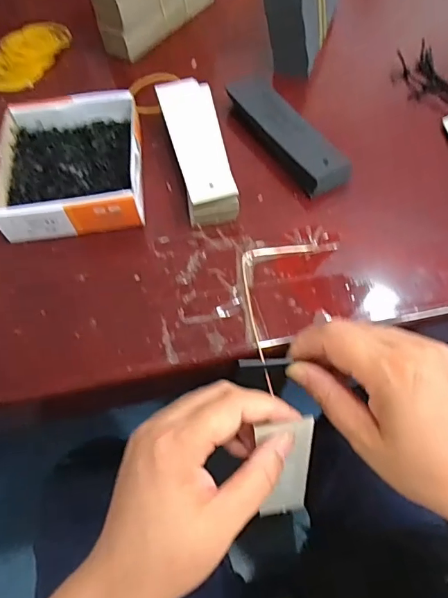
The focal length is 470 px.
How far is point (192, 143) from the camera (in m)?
0.344
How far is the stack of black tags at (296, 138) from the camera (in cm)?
36.6
